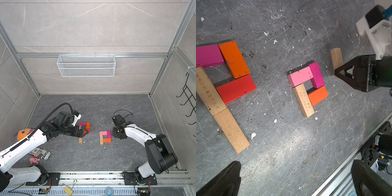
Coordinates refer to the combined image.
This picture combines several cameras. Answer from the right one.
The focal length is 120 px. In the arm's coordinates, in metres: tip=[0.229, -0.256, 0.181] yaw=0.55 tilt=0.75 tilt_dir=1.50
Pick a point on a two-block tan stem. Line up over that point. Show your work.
Two-block tan stem: pixel (217, 108)
Where the gripper would land: (257, 138)
Gap right in the picture ≈ -0.071 m
Gap up in the picture ≈ 0.053 m
Picture right, in the arm's axes = (cos(yaw), sin(yaw)) = (cos(0.55), sin(0.55)) = (0.853, 0.523)
Picture up, in the arm's axes = (-sin(yaw), cos(yaw)) = (-0.523, 0.853)
Move = gap right × picture right + gap up × picture up = -0.071 × (0.853, 0.523) + 0.053 × (-0.523, 0.853) = (-0.088, 0.008) m
Goal = tip + move = (0.229, -0.256) + (-0.088, 0.008) = (0.141, -0.248) m
Length of the move = √((-0.088)² + 0.008²) = 0.088 m
Lined up to begin with (within 0.02 m)? 0.088 ≥ 0.02, so no
